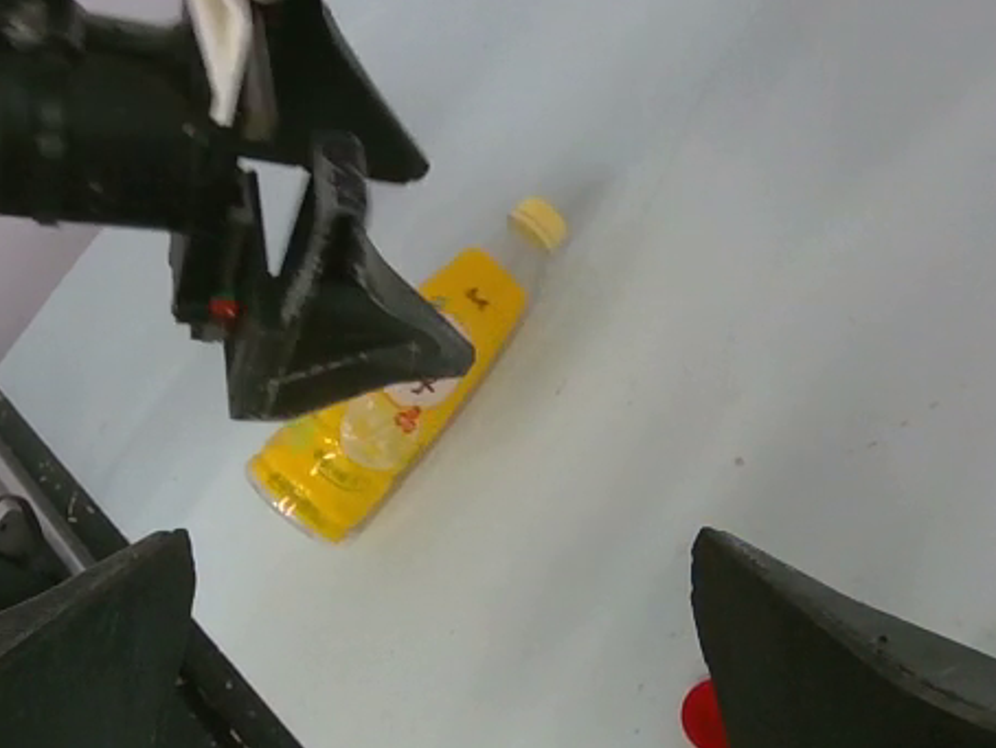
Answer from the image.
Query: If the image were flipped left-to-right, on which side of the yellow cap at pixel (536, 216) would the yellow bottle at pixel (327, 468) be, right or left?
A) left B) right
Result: B)
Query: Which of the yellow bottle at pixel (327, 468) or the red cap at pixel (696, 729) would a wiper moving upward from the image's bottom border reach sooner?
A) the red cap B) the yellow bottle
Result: A)
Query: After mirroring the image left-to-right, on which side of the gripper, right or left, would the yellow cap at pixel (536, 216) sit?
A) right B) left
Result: B)
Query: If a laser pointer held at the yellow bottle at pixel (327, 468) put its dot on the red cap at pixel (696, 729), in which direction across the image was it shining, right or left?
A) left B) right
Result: B)
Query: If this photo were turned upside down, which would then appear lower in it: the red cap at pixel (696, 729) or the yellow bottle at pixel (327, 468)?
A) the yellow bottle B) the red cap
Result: A)
